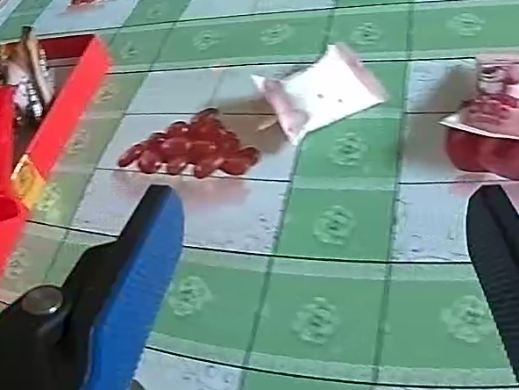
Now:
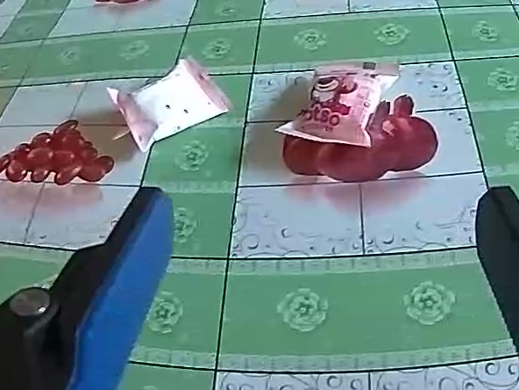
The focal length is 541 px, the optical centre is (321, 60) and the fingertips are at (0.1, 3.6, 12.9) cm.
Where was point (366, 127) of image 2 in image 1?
out of view
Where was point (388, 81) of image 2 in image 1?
out of view
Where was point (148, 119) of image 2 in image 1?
[298, 108]
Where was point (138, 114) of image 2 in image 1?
[287, 103]
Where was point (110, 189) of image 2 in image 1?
[257, 184]
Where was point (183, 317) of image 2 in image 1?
[339, 326]
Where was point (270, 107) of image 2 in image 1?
[429, 97]
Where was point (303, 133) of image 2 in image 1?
[469, 127]
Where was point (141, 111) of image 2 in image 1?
[290, 99]
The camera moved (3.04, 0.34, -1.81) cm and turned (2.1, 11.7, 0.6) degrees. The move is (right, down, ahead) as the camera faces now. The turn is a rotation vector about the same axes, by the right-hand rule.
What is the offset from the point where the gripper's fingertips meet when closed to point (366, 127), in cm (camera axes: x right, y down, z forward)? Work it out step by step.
In image 1: out of view, so can't triangulate
Estimated depth ≈ 29.2 cm
Right of the camera = (x - centre x) · depth / focal length = (366 - 321) · 29.2 / 541 = 2.4 cm
Down from the camera = (y - centre y) · depth / focal length = (127 - 60) · 29.2 / 541 = 3.6 cm
Offset = (right, down, depth) - fingertips = (2.4, 3.6, 29.2) - (0.1, 3.6, 12.9) = (2.3, 0.0, 16.3) cm
Would closing now pinch that exact spot? no
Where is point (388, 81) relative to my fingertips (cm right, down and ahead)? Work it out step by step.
In image 1: out of view, so can't triangulate
Estimated depth ≈ 32.6 cm
Right of the camera = (x - centre x) · depth / focal length = (388 - 321) · 32.6 / 541 = 4.0 cm
Down from the camera = (y - centre y) · depth / focal length = (81 - 60) · 32.6 / 541 = 1.3 cm
Offset = (right, down, depth) - fingertips = (4.0, 1.3, 32.6) - (0.1, 3.6, 12.9) = (3.9, -2.3, 19.7) cm
Would closing now pinch that exact spot? no
